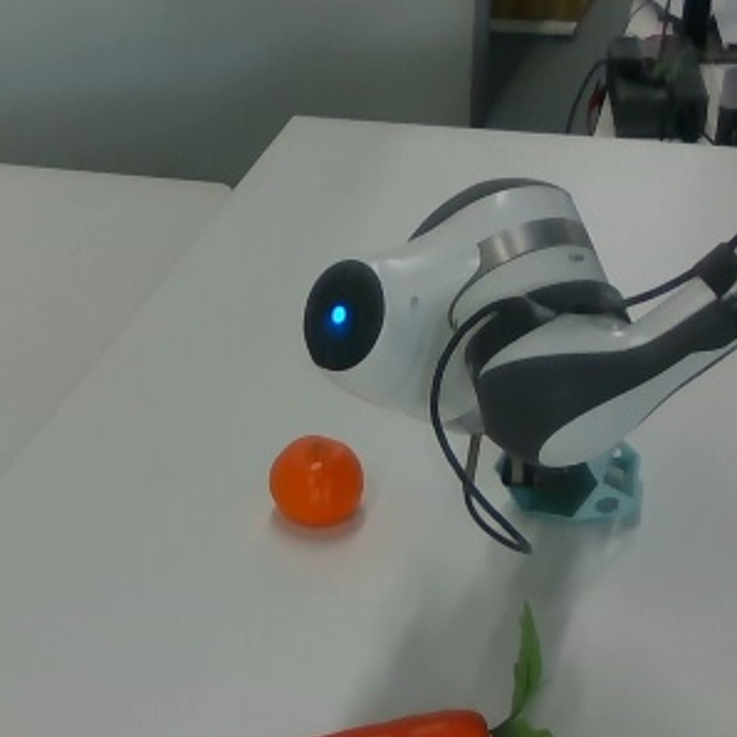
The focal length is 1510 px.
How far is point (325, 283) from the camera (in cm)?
92.8
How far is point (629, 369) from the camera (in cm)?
85.0
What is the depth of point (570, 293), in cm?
87.3
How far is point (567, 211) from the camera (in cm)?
90.5
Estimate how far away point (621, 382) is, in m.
0.85
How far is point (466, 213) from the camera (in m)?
0.91
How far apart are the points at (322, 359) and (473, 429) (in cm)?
15.8
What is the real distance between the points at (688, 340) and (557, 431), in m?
0.09
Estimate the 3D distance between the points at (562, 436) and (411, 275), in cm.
13.2
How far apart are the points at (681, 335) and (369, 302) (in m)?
0.18
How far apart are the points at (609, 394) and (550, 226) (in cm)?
11.2
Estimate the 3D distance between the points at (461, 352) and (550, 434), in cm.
10.8
